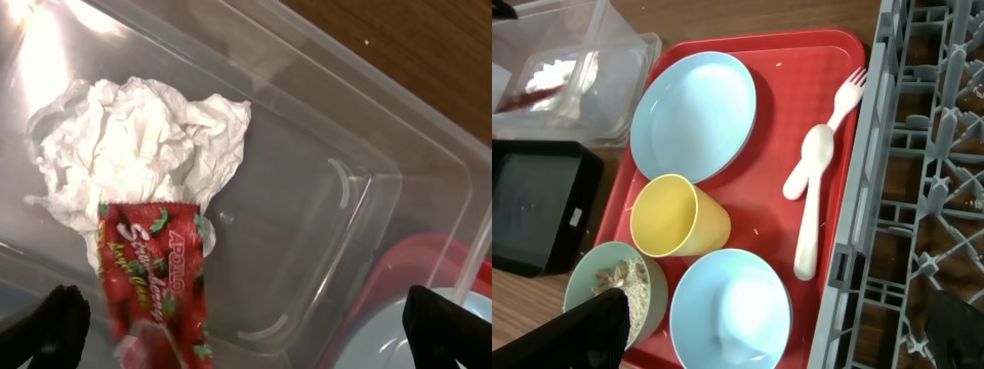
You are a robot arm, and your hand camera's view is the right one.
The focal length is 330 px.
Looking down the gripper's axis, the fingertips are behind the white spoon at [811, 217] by 22 cm.
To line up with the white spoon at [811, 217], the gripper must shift right.
